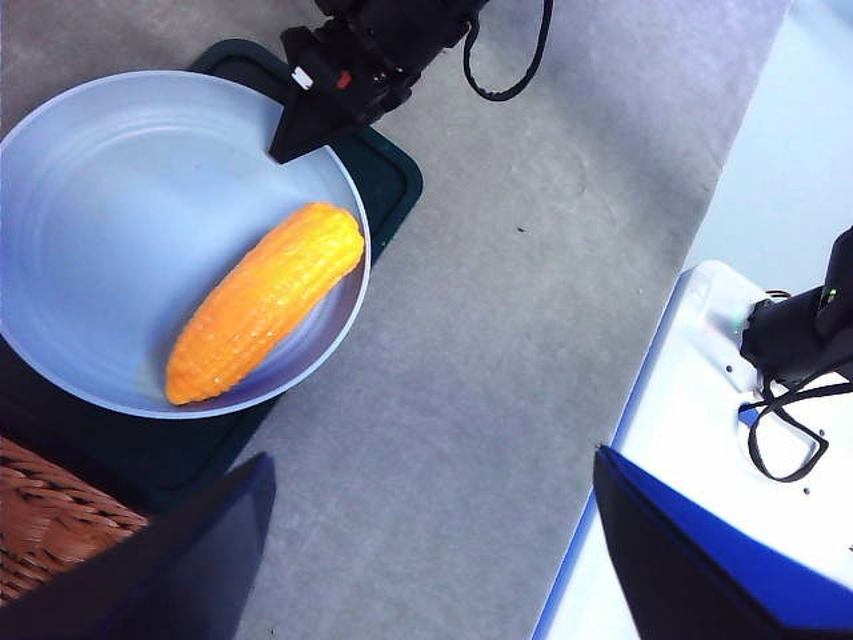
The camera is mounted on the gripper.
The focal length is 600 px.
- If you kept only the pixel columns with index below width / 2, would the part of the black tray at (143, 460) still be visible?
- yes
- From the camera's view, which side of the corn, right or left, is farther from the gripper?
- left
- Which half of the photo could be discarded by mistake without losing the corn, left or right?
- right
